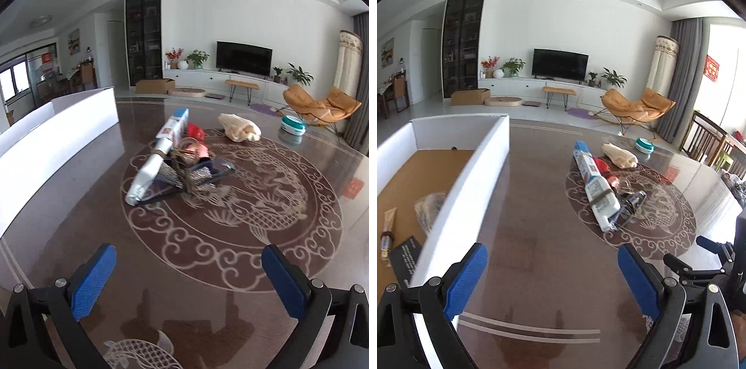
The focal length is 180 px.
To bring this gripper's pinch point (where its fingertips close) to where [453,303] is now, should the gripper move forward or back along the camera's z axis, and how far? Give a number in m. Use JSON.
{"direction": "back", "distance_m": 0.073}

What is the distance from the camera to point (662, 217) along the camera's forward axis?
35.1cm

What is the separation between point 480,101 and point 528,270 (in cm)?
290.5

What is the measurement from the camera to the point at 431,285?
2.17 inches

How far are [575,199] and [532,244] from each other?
132 mm

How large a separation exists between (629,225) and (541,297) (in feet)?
0.701

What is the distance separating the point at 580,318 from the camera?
179 mm

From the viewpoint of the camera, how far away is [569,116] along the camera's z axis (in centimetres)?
230.2

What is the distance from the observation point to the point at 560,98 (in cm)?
260.3

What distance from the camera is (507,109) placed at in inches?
90.80

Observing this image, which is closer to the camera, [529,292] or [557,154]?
[529,292]

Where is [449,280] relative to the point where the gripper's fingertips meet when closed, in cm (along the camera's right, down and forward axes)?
(-4.5, 0.2, -6.6)

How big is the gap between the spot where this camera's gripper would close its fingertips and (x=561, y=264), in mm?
134

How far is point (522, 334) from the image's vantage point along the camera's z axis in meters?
0.152

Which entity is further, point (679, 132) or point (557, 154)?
point (679, 132)

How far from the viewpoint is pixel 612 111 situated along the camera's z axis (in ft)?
6.164

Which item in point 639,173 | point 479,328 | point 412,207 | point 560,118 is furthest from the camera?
point 560,118

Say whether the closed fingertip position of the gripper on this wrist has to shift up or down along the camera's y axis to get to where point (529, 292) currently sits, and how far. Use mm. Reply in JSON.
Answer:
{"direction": "down", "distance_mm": 101}

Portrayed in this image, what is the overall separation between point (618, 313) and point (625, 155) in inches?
15.03

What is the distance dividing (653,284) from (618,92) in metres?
2.453

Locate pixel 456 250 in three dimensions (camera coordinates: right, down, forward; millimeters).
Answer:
(-123, 76, 168)

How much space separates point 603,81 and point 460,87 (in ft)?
8.663

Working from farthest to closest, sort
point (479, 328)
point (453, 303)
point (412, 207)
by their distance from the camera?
point (412, 207) → point (479, 328) → point (453, 303)

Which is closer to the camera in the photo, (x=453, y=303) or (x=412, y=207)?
(x=453, y=303)

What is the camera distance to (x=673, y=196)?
0.423 metres

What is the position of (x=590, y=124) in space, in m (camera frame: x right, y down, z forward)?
(0.386, -0.788, 2.178)

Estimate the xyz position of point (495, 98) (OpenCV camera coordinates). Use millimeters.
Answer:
(-1086, -1469, 2541)
